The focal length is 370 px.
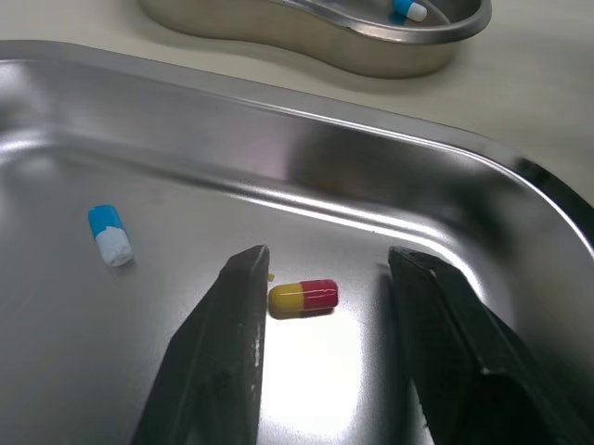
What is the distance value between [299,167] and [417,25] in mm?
128

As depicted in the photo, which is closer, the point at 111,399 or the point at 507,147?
the point at 111,399

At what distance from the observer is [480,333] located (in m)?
0.060

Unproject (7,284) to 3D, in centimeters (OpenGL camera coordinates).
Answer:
(-7.7, -1.7, -9.5)

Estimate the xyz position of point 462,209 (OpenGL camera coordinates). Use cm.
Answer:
(4.9, 0.3, -11.0)

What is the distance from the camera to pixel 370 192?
4.54 inches

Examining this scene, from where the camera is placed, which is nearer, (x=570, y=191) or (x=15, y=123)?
(x=570, y=191)

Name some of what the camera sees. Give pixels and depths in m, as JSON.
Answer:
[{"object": "glossy capsule", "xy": [304, 296], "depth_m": 0.096}, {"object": "tray", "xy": [187, 120], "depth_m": 0.117}]

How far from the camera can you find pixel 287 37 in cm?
15.7

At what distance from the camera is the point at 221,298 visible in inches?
2.81

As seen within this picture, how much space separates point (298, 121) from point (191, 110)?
0.035 metres

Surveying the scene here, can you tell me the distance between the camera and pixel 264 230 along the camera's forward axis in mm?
111

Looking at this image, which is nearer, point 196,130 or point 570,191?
point 570,191

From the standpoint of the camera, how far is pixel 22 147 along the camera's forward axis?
120 millimetres

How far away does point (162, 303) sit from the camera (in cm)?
9.6

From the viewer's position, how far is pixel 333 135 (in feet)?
0.359

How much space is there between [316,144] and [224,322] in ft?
0.218

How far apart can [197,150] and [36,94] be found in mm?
55
